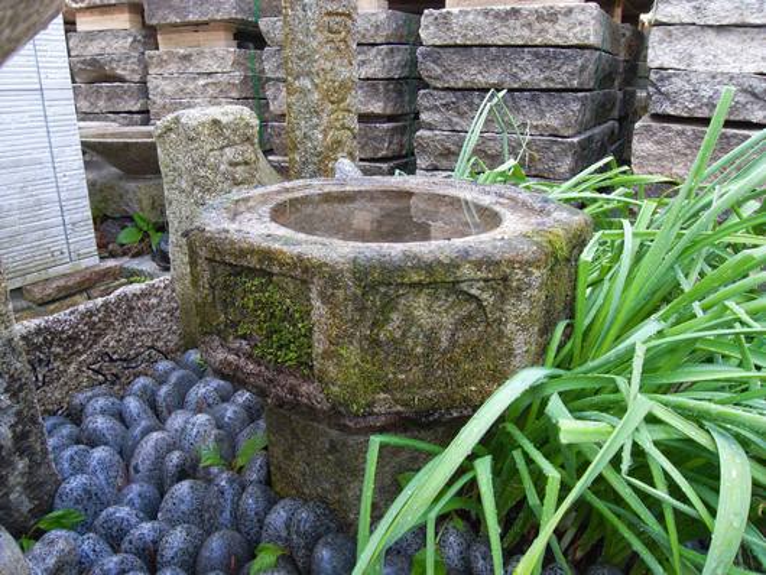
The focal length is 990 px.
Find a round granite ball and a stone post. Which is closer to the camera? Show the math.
Round granite ball: pixel (83, 499), depth: about 135.4 cm
Stone post: pixel (204, 178), depth: about 175.6 cm
Compare the depths: 135.4 < 175.6
Answer: round granite ball
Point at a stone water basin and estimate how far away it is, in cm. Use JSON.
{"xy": [383, 291], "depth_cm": 114.0}
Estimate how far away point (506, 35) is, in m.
2.192
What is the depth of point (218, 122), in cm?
175.4
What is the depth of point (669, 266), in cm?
127.6
